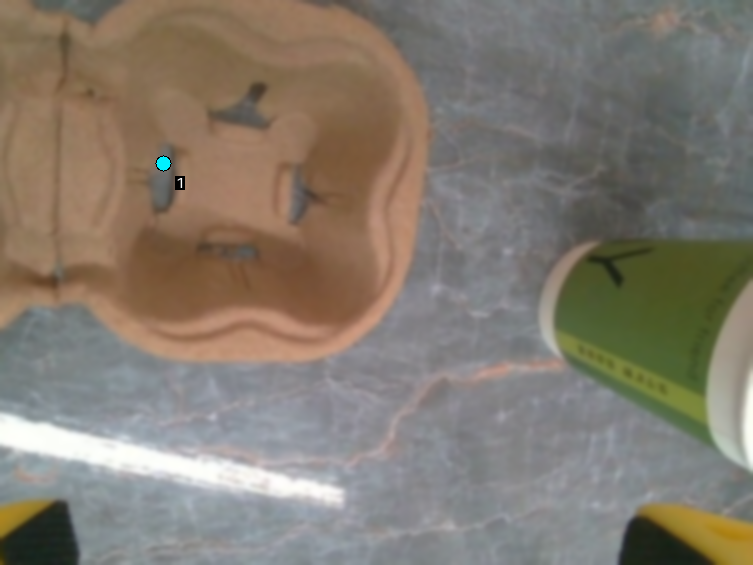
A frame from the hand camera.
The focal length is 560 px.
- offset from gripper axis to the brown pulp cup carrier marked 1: Left by 6.4 cm, up by 3.7 cm
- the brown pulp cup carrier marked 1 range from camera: 19.2 cm
